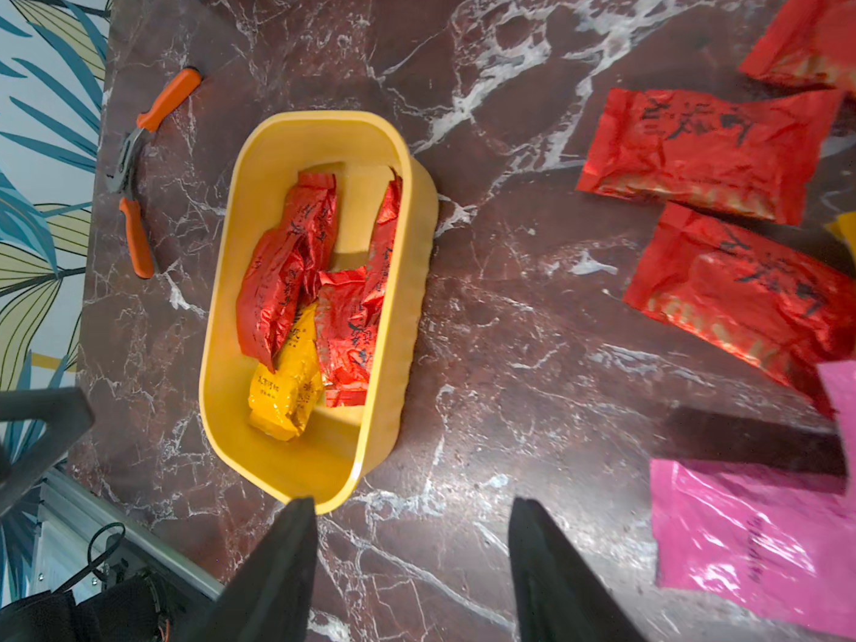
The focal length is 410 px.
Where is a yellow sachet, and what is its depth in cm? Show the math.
Position in the image: (284, 391)
Opposite edges: (264, 431), (315, 325)
Span in pixels = √((315 - 264)² + (431 - 325)²) = 118 px
Actual span ≈ 9.2 cm
Distance = focal length · actual span / span in pixels = 410 · 9.2 / 118 = 32.0 cm
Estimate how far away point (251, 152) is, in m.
0.32
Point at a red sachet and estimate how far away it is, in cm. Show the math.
Position in the image: (721, 282)
Opposite edges: (728, 350), (784, 247)
Span in pixels = √((784 - 728)² + (350 - 247)²) = 117 px
Actual span ≈ 5.1 cm
Distance = focal length · actual span / span in pixels = 410 · 5.1 / 117 = 17.9 cm
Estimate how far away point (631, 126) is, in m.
0.22
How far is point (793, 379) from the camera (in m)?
0.18
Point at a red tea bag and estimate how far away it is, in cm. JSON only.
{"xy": [697, 150], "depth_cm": 19.8}
